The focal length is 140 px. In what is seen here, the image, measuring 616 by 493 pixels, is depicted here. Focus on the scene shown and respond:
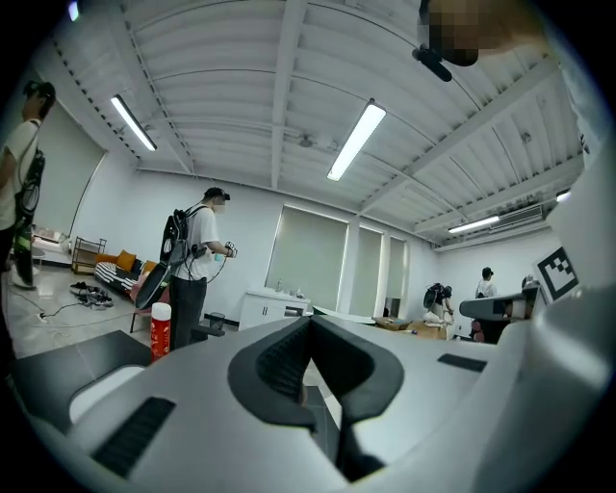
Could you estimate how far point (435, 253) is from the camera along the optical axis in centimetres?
381.5

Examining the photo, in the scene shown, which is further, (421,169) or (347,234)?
(347,234)

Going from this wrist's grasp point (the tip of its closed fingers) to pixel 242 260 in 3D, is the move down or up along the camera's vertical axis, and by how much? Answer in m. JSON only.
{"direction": "down", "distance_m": 0.216}

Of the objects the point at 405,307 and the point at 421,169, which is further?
the point at 405,307

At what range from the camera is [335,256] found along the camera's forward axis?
10.567 feet

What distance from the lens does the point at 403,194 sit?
7.972 feet

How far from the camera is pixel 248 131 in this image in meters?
1.672

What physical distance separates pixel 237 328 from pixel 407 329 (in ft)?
9.902

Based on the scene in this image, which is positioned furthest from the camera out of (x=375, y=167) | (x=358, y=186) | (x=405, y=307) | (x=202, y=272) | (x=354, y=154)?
(x=405, y=307)

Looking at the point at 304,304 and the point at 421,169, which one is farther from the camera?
the point at 304,304

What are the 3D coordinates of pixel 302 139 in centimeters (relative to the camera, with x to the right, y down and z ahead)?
(-7.8, -117.7, 138.3)

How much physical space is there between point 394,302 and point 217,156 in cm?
520.1

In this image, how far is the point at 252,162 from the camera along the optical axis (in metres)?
2.337

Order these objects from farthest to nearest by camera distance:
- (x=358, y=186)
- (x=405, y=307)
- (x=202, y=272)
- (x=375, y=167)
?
(x=405, y=307) → (x=358, y=186) → (x=375, y=167) → (x=202, y=272)

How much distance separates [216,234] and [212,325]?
5.596 ft

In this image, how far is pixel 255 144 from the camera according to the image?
193.1 centimetres

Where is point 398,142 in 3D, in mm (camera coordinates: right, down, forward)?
(1138, -1336, 1451)

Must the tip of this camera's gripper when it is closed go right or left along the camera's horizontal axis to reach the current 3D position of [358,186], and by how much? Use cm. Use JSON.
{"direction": "right", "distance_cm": 91.4}

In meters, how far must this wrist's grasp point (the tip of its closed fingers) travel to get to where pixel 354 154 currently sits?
1.849

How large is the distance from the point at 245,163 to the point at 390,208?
125.24 inches

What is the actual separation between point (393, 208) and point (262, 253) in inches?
118.62

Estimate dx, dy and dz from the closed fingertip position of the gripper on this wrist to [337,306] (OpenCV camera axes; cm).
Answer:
(59.2, 126.7, 290.0)

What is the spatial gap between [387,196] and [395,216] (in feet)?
3.964

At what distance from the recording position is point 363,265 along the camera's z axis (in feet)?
10.841

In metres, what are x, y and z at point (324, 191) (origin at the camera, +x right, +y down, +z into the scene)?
(0.316, -1.166, 2.947)

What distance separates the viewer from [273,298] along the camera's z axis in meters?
2.106

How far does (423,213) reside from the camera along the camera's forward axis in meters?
2.832
